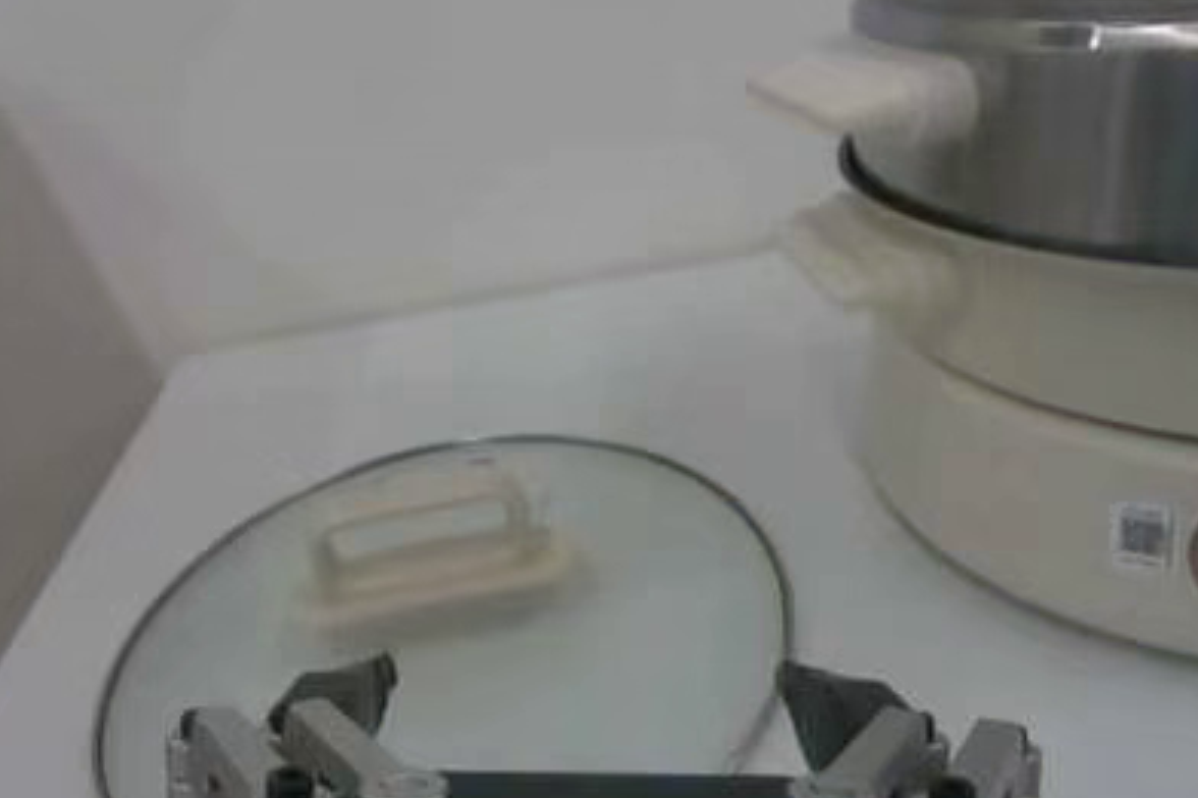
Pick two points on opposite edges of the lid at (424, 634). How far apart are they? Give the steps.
True size ≈ 28.1 cm
Endpoints: (106, 691), (781, 572)
Apparent size = √((781 − 106)² + (691 − 572)²) = 685 px
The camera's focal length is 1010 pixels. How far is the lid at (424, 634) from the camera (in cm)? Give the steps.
Distance from the camera = focal length × true size / apparent size = 1010 × 28.1 / 685 = 41.4 cm
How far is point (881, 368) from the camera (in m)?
0.411
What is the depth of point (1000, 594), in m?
0.382
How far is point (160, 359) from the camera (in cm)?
73.3
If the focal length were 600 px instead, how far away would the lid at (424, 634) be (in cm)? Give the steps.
Distance from the camera = focal length × true size / apparent size = 600 × 28.1 / 685 = 24.6 cm
